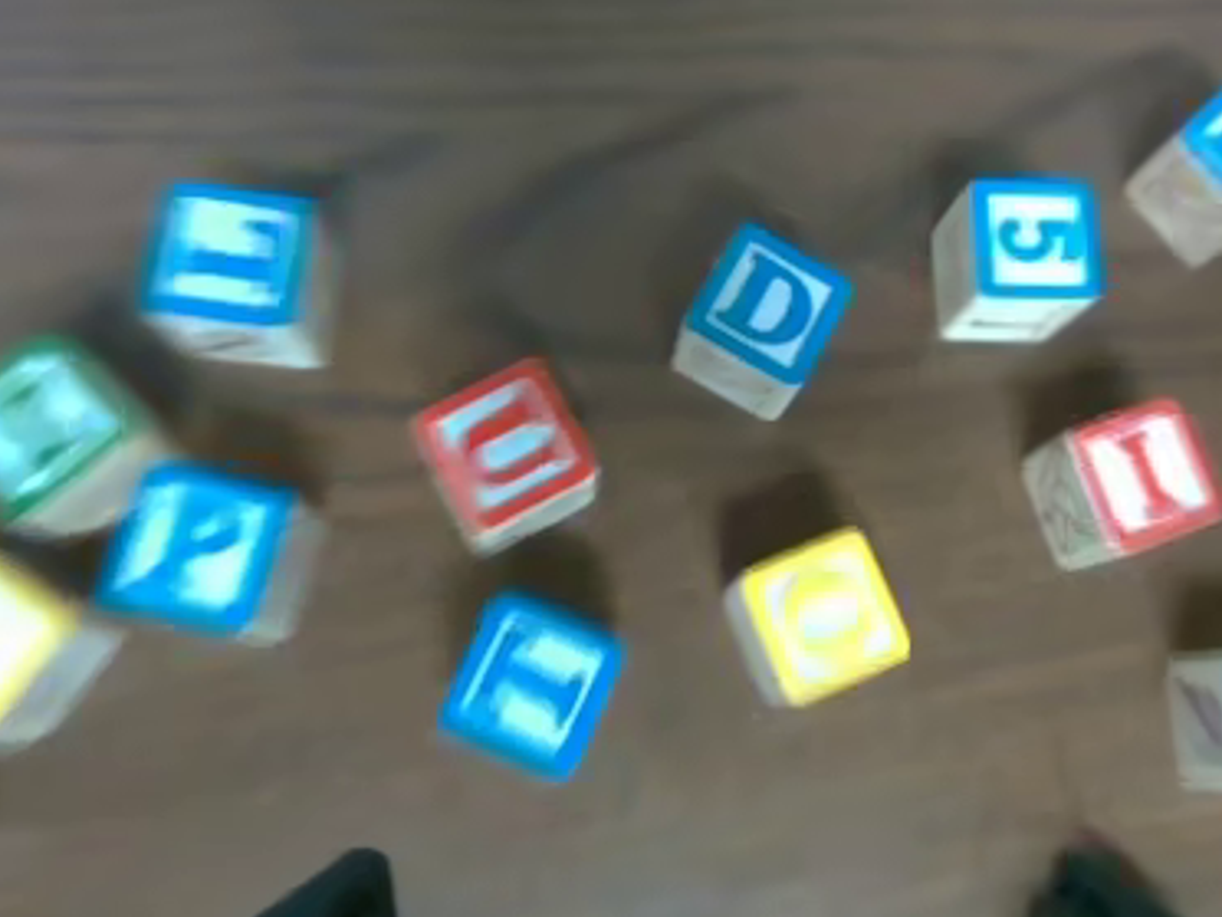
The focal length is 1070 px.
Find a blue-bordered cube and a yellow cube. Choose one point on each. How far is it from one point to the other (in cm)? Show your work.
Blue-bordered cube: pixel (527, 681), depth ~ 22.1 cm
Yellow cube: pixel (822, 612), depth ~ 23.3 cm
Offset in the image plane ~ 6.4 cm
Depth offset = 23.3 - 22.1 = 1.2 cm
Distance = sqrt(offset in the image plane**2 + depth offset**2) = sqrt(6.4**2 + 1.2**2) = 6.5 cm
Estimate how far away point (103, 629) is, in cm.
23.3
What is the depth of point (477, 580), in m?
0.254
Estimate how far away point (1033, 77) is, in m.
0.293
